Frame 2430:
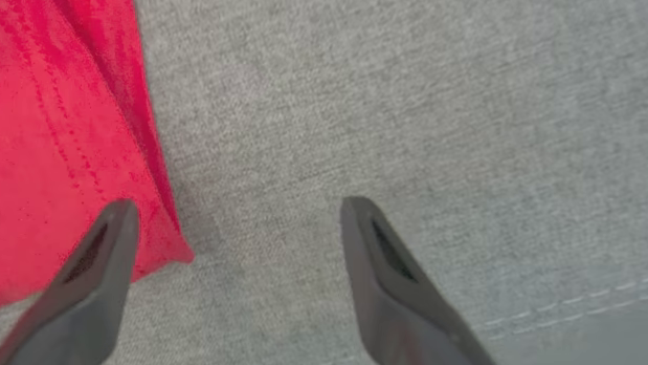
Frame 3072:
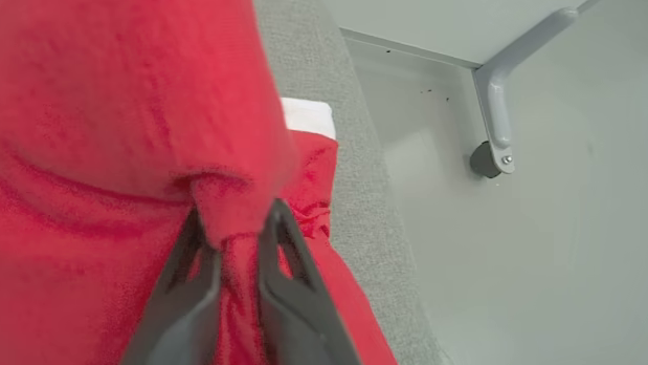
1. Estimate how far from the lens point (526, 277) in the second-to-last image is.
It's 0.13 m away.
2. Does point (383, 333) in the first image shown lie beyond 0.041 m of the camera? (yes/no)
Yes.
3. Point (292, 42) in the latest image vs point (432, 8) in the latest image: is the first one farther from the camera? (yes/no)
No.
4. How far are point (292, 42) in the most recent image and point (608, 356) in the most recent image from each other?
Close to 0.80 m.
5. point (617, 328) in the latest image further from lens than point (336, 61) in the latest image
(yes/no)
Yes.
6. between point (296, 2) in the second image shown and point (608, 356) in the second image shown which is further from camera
It would be point (608, 356) in the second image shown.
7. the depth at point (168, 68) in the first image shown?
Looks like 0.12 m.
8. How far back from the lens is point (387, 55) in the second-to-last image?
0.12 m from the camera.
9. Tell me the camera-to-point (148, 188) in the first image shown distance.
Estimated at 0.13 m.
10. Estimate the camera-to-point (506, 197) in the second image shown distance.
Roughly 0.91 m from the viewpoint.
